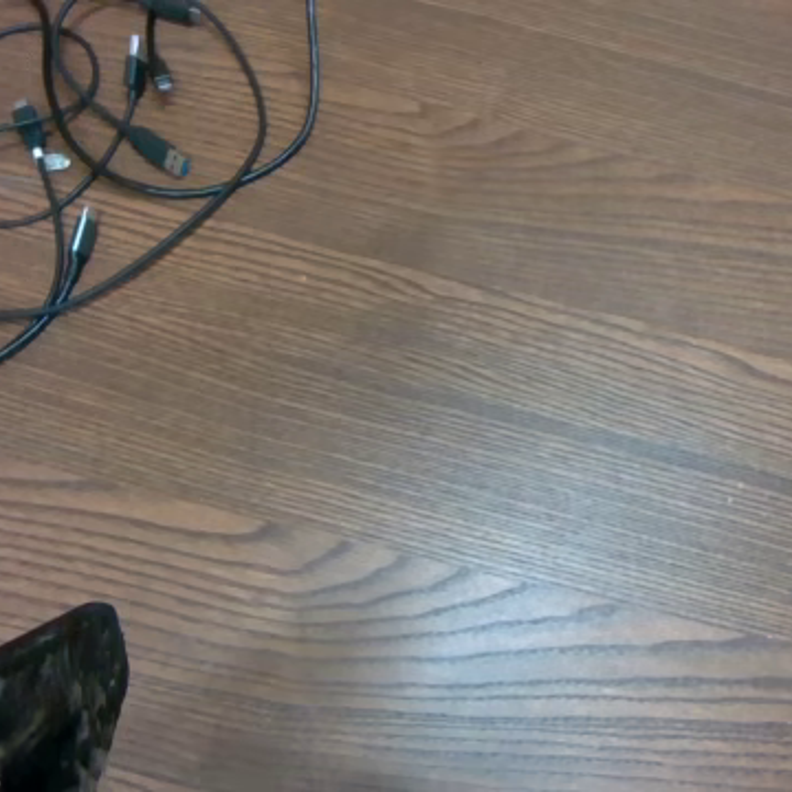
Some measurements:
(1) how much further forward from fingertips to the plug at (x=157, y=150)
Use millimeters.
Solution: 369 mm
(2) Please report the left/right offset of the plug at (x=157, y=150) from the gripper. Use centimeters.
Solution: left 19.3 cm
